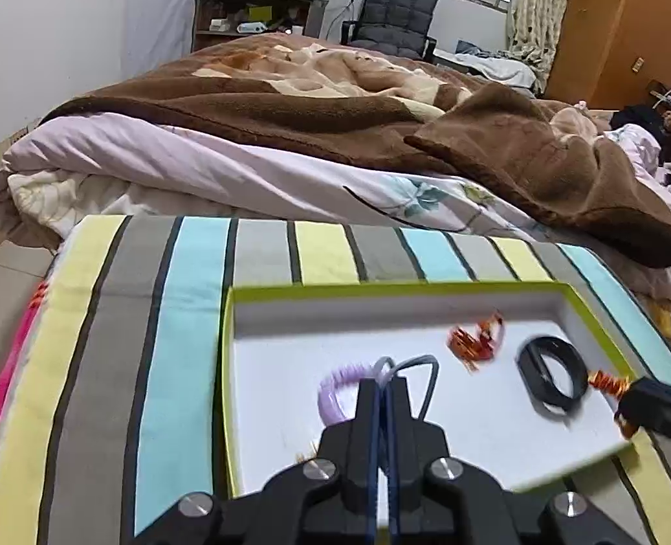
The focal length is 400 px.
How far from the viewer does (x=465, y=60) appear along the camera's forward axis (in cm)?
211.0

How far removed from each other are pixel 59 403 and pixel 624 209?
2.268 ft

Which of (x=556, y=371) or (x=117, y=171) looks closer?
(x=556, y=371)

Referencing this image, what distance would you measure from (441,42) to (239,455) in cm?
269.4

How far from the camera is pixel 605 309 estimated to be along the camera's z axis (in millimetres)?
341

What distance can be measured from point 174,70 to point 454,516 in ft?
2.961

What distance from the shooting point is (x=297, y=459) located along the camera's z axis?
194mm

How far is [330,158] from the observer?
624mm

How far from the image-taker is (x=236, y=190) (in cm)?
51.1

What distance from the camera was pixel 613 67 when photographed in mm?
1436

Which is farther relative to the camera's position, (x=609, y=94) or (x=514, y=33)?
(x=514, y=33)

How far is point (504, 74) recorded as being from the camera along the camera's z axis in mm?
1997

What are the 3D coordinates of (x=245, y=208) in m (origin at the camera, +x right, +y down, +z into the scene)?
(-0.121, -0.086, 0.518)

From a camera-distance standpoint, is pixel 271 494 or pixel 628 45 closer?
pixel 271 494

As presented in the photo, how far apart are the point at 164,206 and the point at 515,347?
465 millimetres

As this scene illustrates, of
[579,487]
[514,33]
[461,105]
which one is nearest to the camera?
[579,487]

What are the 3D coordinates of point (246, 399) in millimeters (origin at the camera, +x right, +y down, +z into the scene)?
(-53, 73, 220)

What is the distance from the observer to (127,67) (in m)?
1.500

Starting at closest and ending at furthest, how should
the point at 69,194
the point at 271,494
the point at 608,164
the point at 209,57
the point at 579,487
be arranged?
the point at 271,494
the point at 579,487
the point at 69,194
the point at 608,164
the point at 209,57

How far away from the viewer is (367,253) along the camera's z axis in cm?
33.7

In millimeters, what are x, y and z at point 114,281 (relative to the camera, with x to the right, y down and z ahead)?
(-169, 6, 270)

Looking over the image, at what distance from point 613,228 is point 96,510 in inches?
26.70

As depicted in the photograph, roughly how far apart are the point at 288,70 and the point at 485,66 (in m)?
1.715
